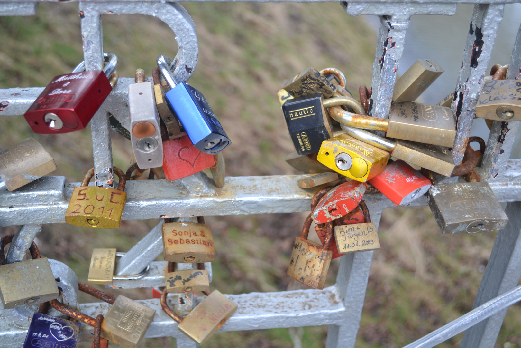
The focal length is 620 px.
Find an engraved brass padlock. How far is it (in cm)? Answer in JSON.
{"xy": [409, 150], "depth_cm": 38.2}
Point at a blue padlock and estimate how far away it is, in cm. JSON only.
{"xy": [194, 112], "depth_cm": 34.6}
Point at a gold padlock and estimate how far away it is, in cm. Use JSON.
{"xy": [202, 316], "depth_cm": 46.6}
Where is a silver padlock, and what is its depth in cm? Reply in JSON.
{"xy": [144, 123], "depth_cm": 33.6}
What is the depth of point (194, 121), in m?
0.346
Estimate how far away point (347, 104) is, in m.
0.391
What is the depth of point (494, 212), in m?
0.394
